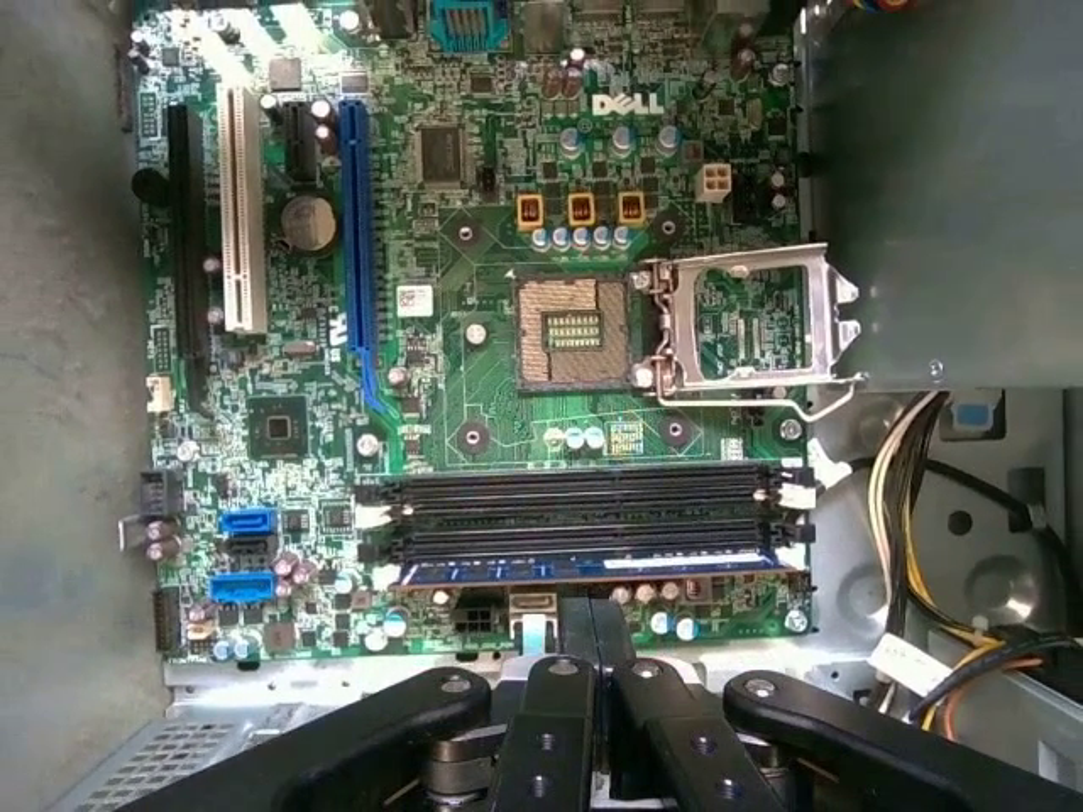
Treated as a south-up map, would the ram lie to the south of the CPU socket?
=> no
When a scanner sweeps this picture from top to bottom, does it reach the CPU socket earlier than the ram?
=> yes
